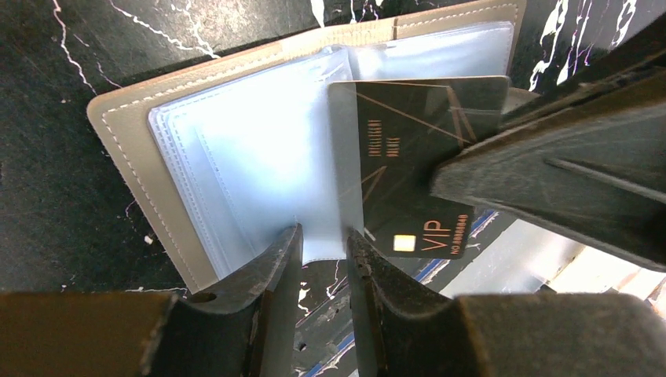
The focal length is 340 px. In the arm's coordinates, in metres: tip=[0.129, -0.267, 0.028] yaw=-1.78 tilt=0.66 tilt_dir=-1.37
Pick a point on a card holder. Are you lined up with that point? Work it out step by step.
Card holder: pixel (243, 133)
Spot straight below the gripper: (321, 232)
Error right in the picture ≈ -0.026 m
Error up in the picture ≈ 0.053 m
Picture right, in the arm's axes = (cos(yaw), sin(yaw)) = (cos(-1.78), sin(-1.78)) = (-0.208, -0.978)
Picture up, in the arm's axes = (-sin(yaw), cos(yaw)) = (0.978, -0.208)
Move = error right × picture right + error up × picture up = -0.026 × (-0.208, -0.978) + 0.053 × (0.978, -0.208) = (0.057, 0.014) m
Goal = tip + move = (0.129, -0.267) + (0.057, 0.014) = (0.186, -0.253) m
Length of the move = √(0.057² + 0.014²) = 0.059 m
Lined up (within 0.02 m)? 0.059 ≥ 0.02, so no
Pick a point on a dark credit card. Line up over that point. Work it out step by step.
Dark credit card: pixel (426, 118)
Spot straight below the gripper: (321, 232)
Error right in the picture ≈ 0.026 m
Error up in the picture ≈ 0.057 m
Picture right, in the arm's axes = (cos(yaw), sin(yaw)) = (cos(-1.78), sin(-1.78)) = (-0.208, -0.978)
Picture up, in the arm's axes = (-sin(yaw), cos(yaw)) = (0.978, -0.208)
Move = error right × picture right + error up × picture up = 0.026 × (-0.208, -0.978) + 0.057 × (0.978, -0.208) = (0.050, -0.037) m
Goal = tip + move = (0.129, -0.267) + (0.050, -0.037) = (0.179, -0.304) m
Length of the move = √(0.050² + (-0.037)²) = 0.062 m
Lined up to begin with (within 0.02 m)? 0.062 ≥ 0.02, so no
